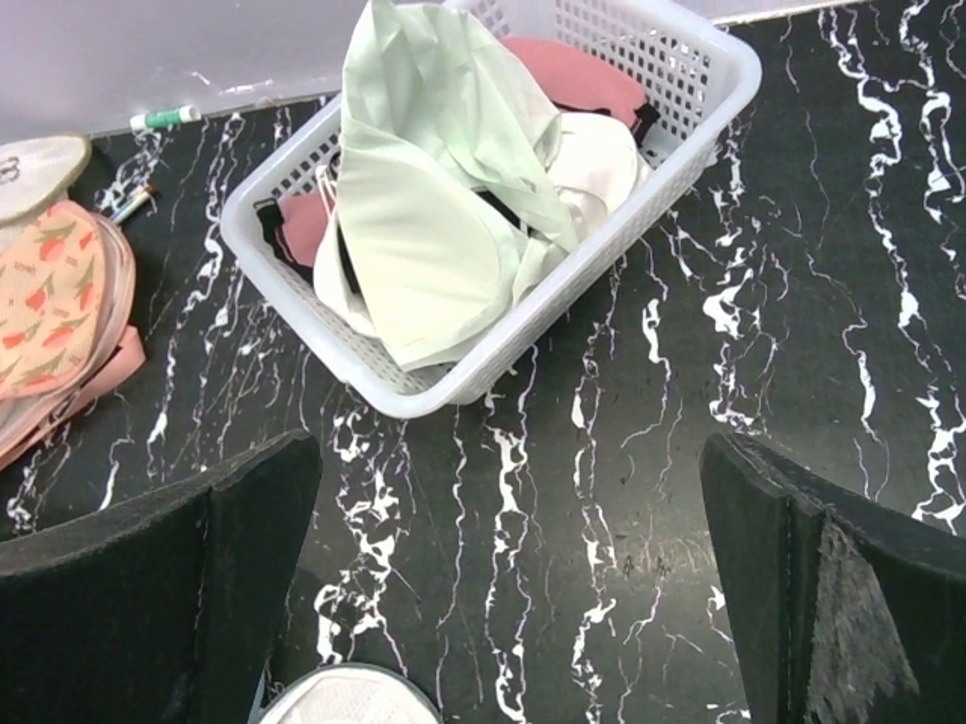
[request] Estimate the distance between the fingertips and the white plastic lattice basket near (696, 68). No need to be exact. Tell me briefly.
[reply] Estimated at 416 mm.
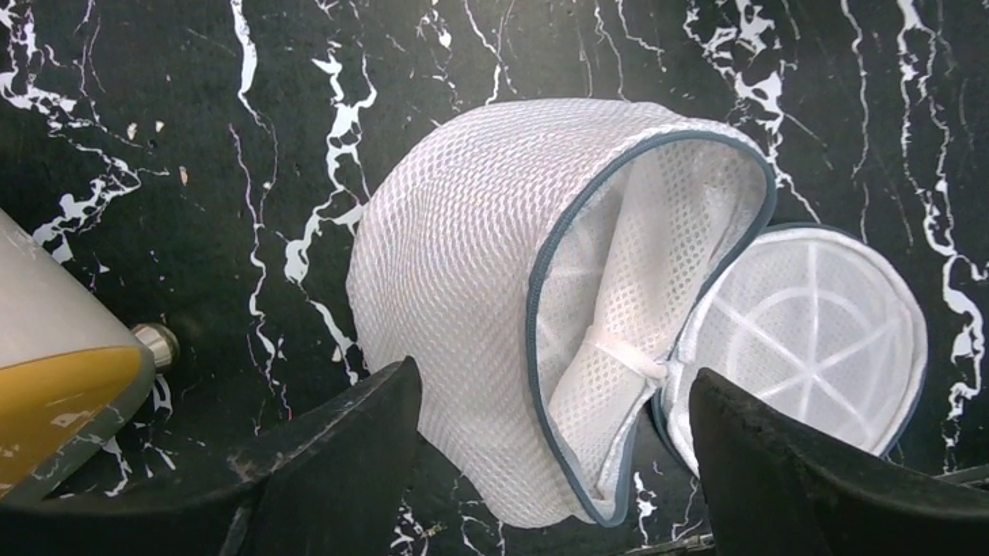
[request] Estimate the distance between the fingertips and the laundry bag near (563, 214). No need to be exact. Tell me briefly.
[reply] Estimated at 46 mm.
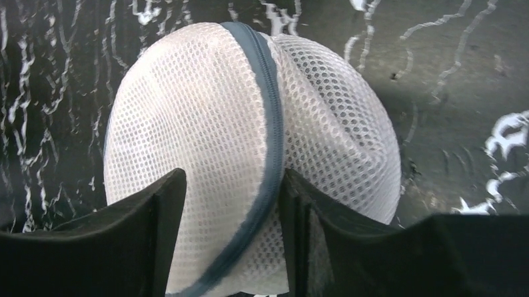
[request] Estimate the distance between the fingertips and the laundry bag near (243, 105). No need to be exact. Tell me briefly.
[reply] Estimated at 36 mm.
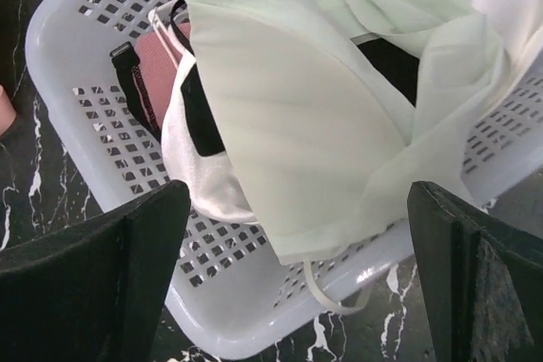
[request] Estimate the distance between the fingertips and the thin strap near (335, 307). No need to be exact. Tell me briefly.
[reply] Estimated at 98 mm.
